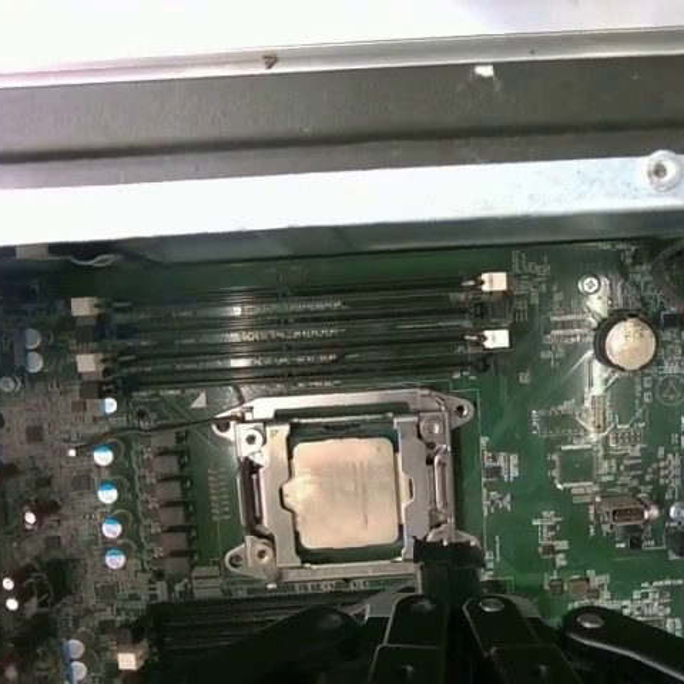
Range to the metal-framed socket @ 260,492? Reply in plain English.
Maybe 223 mm.
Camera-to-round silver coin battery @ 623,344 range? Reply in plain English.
221 mm.
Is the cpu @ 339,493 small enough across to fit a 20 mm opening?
no
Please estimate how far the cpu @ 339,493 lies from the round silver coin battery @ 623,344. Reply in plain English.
The distance is about 126 mm.
